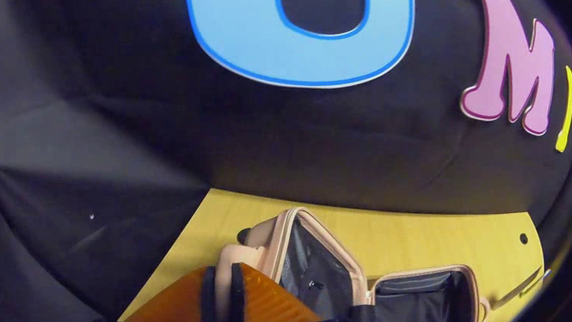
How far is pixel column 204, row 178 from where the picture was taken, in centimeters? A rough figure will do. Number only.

50

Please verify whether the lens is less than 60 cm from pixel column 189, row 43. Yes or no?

yes

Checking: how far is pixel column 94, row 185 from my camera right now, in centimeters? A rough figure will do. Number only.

38

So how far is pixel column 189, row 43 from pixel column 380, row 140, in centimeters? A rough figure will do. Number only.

32

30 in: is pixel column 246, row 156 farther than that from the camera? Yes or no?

no

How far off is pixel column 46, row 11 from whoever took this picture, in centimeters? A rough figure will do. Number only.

17

